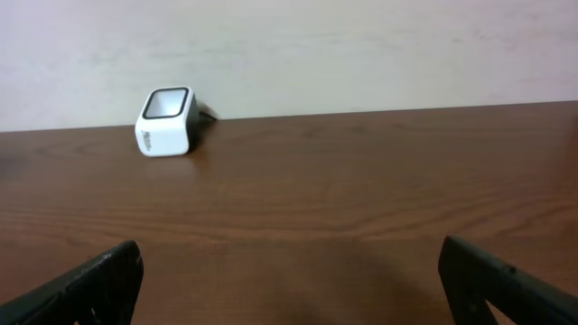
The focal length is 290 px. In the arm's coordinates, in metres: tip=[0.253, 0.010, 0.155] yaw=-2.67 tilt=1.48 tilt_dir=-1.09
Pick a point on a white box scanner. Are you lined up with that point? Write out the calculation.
White box scanner: pixel (166, 122)
Going straight down, the gripper lands: below the picture
Error right in the picture ≈ -0.200 m
Error up in the picture ≈ 0.367 m
Picture right, in the arm's axes = (cos(yaw), sin(yaw)) = (cos(-2.67), sin(-2.67)) = (-0.891, -0.454)
Picture up, in the arm's axes = (-sin(yaw), cos(yaw)) = (0.454, -0.891)
Move = error right * picture right + error up * picture up = -0.200 * (-0.891, -0.454) + 0.367 * (0.454, -0.891) = (0.345, -0.236) m
Goal = tip + move = (0.253, 0.010) + (0.345, -0.236) = (0.598, -0.226) m
Length of the move = sqrt(0.345^2 + (-0.236)^2) = 0.418 m
Lined up (within 0.02 m)? 0.418 >= 0.02, so no
